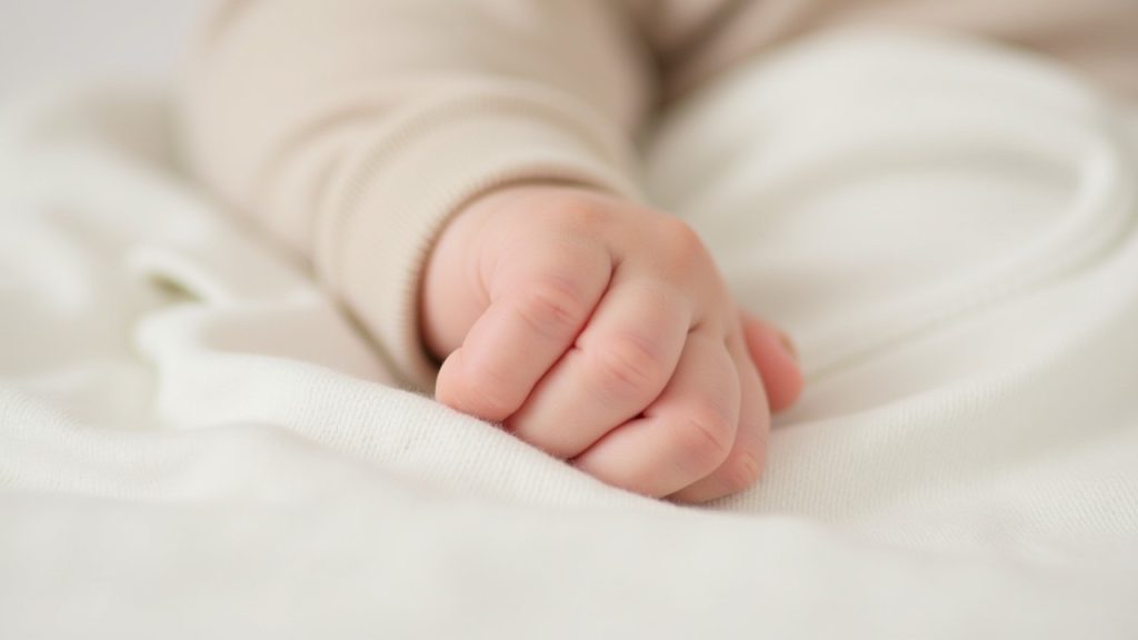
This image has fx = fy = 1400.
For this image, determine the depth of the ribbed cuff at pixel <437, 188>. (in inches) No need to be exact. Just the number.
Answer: 8
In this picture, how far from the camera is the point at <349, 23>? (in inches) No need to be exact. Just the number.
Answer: 10
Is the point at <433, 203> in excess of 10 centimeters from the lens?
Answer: yes
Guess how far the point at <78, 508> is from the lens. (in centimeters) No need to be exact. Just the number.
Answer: 15
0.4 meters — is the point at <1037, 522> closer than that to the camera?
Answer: yes
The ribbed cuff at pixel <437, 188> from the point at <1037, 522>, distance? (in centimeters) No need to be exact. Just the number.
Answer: 10
